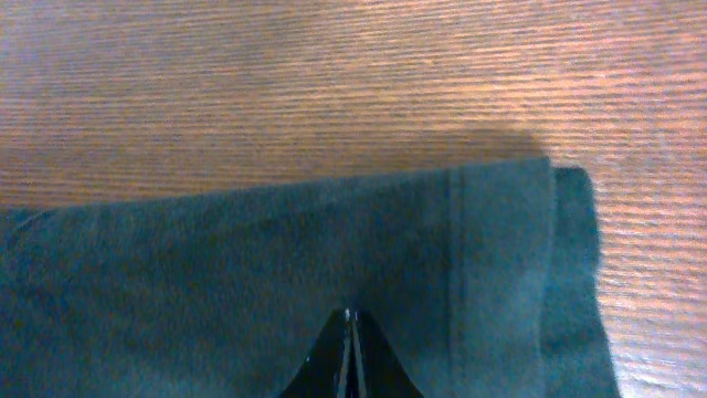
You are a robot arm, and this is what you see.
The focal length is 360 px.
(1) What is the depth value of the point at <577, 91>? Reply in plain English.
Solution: Approximately 10.5cm.
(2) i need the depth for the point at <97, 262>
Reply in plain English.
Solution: It's about 12.8cm away.
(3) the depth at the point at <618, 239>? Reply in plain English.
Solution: It's about 10.0cm away.
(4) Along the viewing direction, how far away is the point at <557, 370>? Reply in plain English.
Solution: Maybe 9.8cm.
